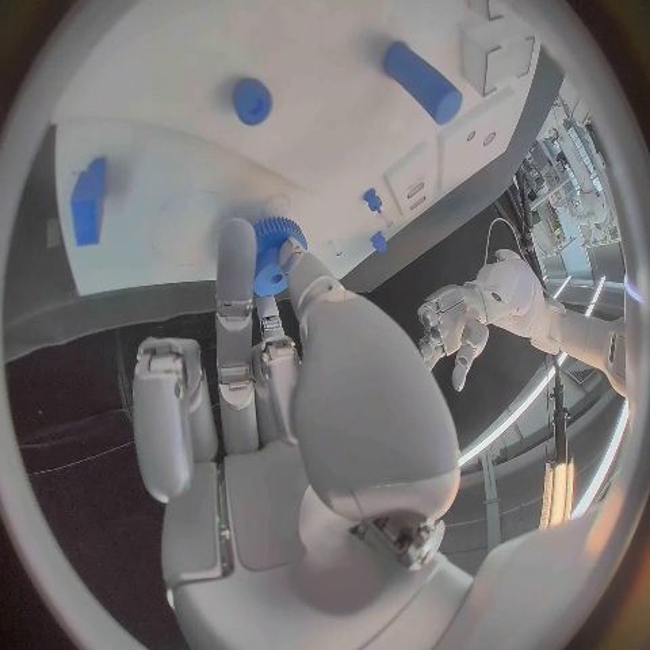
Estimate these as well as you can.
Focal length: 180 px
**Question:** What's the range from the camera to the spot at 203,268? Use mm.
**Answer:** 141 millimeters

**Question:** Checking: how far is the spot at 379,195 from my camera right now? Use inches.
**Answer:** 7 inches

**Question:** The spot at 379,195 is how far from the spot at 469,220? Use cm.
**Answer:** 59 centimeters

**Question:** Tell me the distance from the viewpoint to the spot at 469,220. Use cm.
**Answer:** 48 centimeters

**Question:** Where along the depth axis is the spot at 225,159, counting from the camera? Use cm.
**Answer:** 8 centimeters

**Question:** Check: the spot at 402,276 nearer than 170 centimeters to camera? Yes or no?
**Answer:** yes

